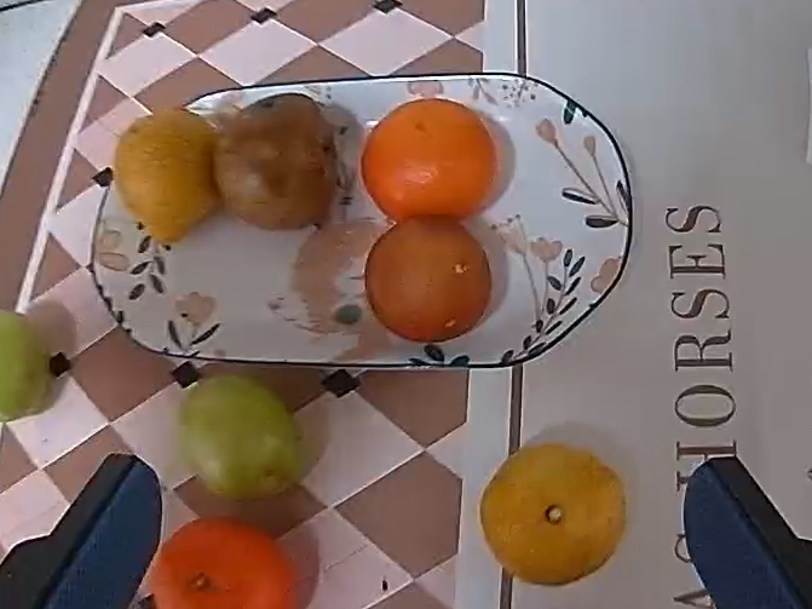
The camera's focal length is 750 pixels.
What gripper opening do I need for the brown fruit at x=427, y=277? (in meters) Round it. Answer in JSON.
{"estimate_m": 0.05}
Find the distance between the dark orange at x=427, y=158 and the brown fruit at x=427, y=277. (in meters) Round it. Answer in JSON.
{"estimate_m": 0.06}
